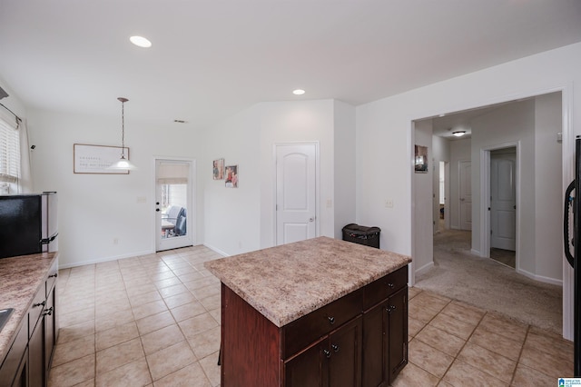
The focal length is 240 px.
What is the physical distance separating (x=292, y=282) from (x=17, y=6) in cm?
267

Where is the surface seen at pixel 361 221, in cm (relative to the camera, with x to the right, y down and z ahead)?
(115, 45, 391)

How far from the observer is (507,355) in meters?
2.05

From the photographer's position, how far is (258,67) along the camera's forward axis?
2605 millimetres

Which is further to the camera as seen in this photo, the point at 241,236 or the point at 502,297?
the point at 241,236

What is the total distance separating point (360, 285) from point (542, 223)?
12.5 ft

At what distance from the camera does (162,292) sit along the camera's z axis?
336 centimetres

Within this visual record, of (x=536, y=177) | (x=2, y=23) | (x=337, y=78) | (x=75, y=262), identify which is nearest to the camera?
(x=2, y=23)

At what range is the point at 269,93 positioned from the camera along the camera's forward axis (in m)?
3.35

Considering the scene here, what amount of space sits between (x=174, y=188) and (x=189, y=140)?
1161mm

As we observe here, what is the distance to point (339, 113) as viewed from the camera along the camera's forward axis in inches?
144

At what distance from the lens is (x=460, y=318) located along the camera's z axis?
8.59ft

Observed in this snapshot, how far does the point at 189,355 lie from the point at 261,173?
245 centimetres

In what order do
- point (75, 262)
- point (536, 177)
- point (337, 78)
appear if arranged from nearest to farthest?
1. point (337, 78)
2. point (536, 177)
3. point (75, 262)

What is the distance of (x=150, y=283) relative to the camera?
11.9 feet

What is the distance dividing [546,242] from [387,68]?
3.40m

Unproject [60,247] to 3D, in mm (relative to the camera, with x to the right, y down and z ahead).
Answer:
(-4037, 947, 4250)

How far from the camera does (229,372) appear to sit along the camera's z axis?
4.86 ft

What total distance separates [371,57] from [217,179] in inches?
148

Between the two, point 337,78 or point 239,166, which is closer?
point 337,78

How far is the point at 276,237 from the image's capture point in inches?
148

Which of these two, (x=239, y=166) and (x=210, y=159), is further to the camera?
(x=210, y=159)

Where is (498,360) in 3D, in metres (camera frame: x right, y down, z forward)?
(1.72, 1.38, 2.00)
